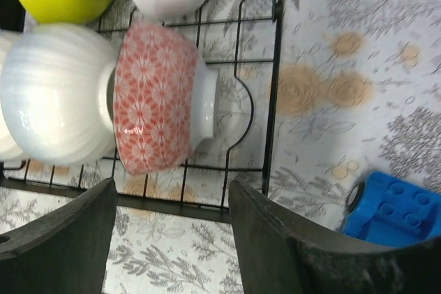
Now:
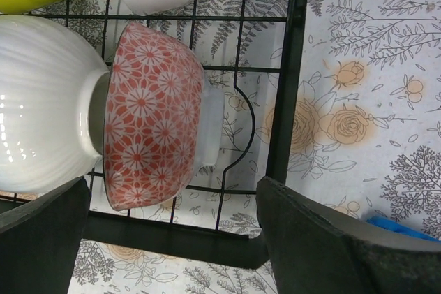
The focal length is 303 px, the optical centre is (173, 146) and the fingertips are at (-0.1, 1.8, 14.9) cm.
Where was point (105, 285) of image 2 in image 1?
[119, 239]
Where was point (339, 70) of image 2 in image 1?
[337, 41]
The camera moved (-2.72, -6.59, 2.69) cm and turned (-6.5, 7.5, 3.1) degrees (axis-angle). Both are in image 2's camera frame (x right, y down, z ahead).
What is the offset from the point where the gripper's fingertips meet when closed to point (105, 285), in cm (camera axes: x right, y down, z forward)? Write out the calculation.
Same point in image 1: (119, 239)
Lens distortion: small
Corrected for the turn = (119, 239) rotated by (6.5, -7.5, -3.1) degrees = (83, 209)
Disparity in y = 209 - 285 = -76 px
Pixels from centre = 209 - 146 = 63 px
Depth = (focal length * move down - pixels from centre * move ahead) / disparity = (303 * (-6.59) - 63 * 2.69) / (-76) = (-1996.77 - 169.47) / (-76) = -2166.24 / (-76) = 28.5 cm
Right of the camera ≈ -6.4 cm
Down from the camera ≈ 13.3 cm
Offset = (right, down, depth) - fingertips = (-6.4, 13.3, 28.5) - (-0.1, 1.8, 14.9) = (-6.3, 11.5, 13.6) cm
Between the fingers? no
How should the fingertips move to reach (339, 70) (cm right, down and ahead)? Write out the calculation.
Same point in image 1: (337, 41)
Lens distortion: small
Corrected for the turn = (337, 41) rotated by (6.5, -7.5, -3.1) degrees = (289, 1)
Disparity in y = 1 - 70 = -69 px
Pixels from centre = 1 - 146 = -145 px
Depth = (focal length * move down - pixels from centre * move ahead) / disparity = (303 * (-6.59) - (-145) * 2.69) / (-69) = (-1996.77 - (-390.05)) / (-69) = -1606.72 / (-69) = 23.3 cm
Right of the camera = (x - centre x) * depth / focal length = (339 - 173) * 23.3 / 303 = 12.8 cm
Down from the camera = (y - centre y) * depth / focal length = (70 - 146) * 23.3 / 303 = -5.8 cm
Offset = (right, down, depth) - fingertips = (12.8, -5.8, 23.3) - (-0.1, 1.8, 14.9) = (12.9, -7.6, 8.4) cm
Between the fingers? no
